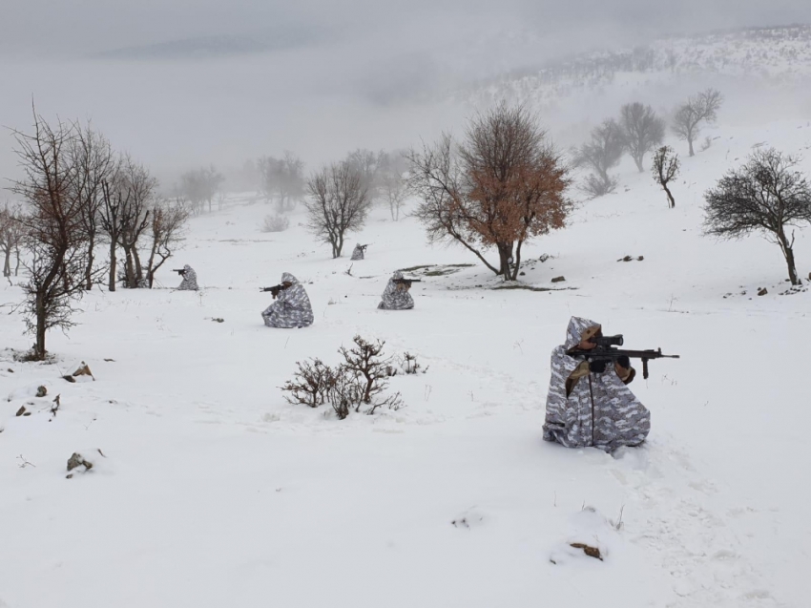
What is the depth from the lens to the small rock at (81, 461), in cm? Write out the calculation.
Edge pixels: (66, 464), (93, 464)
Physical size across the view ≈ 22.4 cm
Apparent size = 93 - 66 = 27 px
Focal length ≈ 430 px
Distance from the camera = focal length × physical size / apparent size = 430 × 22.4 / 27 = 356.7 cm
